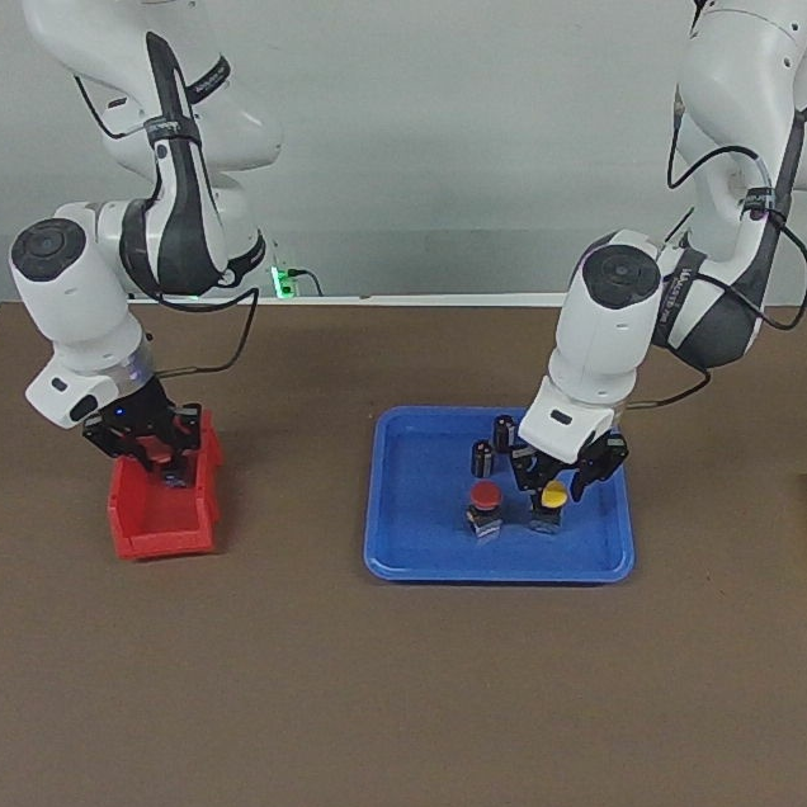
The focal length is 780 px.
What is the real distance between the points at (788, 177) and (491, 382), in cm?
52.3
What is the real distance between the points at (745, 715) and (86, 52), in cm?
97.4
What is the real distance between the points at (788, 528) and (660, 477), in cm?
17.5
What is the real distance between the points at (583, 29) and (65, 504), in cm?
126.2
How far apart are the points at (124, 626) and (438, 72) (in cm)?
122.0
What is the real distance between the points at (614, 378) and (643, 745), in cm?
41.4
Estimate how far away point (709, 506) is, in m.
1.034
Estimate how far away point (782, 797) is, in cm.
82.2
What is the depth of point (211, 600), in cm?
94.5
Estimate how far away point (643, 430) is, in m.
1.108
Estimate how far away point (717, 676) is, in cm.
90.1
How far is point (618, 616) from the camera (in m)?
0.944
